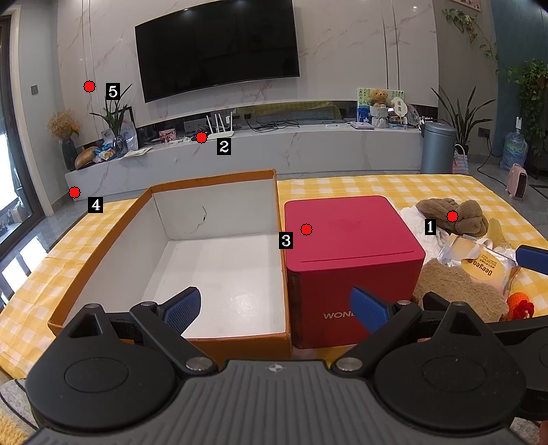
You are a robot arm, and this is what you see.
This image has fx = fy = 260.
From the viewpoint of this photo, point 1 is 0.3 m away.
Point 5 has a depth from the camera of 1.5 m.
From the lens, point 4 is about 1.8 m away.
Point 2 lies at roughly 1.7 m from the camera.
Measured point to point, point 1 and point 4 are 2.6 m apart.
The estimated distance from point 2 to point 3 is 1.7 m.
